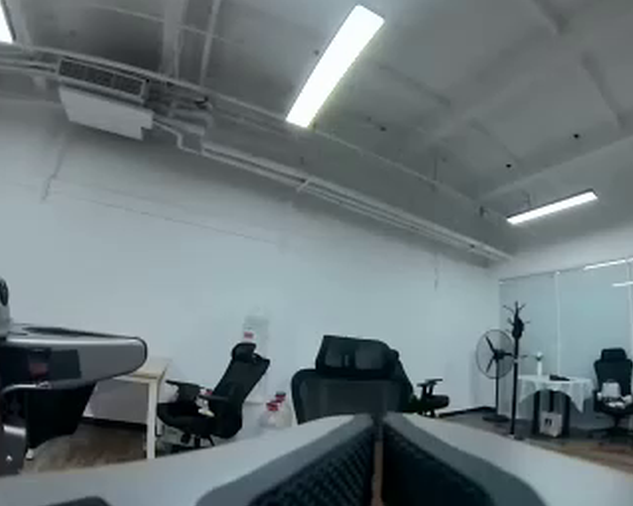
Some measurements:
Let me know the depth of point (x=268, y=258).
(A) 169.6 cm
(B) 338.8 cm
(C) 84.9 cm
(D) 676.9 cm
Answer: (B)
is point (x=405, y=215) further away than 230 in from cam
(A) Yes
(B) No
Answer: (B)
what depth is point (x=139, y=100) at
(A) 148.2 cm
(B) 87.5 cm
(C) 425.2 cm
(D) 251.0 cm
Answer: (D)
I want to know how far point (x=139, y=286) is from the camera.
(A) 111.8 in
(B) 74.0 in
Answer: (A)
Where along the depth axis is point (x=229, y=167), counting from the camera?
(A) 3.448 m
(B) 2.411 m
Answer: (A)
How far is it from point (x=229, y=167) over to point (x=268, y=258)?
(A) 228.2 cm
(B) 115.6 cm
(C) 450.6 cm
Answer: (B)
